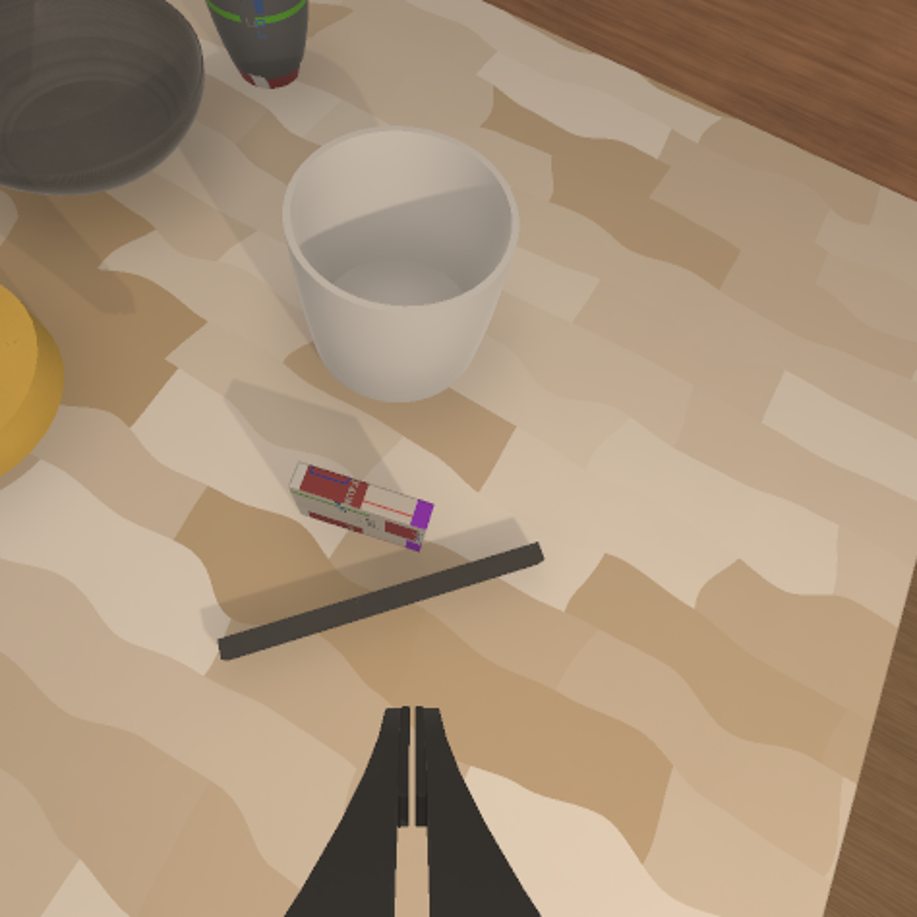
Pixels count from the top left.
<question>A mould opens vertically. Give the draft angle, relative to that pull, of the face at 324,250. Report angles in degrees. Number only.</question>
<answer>3</answer>
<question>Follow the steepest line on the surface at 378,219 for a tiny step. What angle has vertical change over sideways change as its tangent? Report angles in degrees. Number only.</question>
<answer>87</answer>
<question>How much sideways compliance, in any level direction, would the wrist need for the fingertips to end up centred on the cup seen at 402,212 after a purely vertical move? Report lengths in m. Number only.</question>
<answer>0.183</answer>
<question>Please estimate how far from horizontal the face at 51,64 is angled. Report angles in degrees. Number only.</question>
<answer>39</answer>
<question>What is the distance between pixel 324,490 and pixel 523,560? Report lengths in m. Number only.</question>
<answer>0.094</answer>
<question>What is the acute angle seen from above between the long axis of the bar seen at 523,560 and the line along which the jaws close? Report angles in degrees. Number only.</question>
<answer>17</answer>
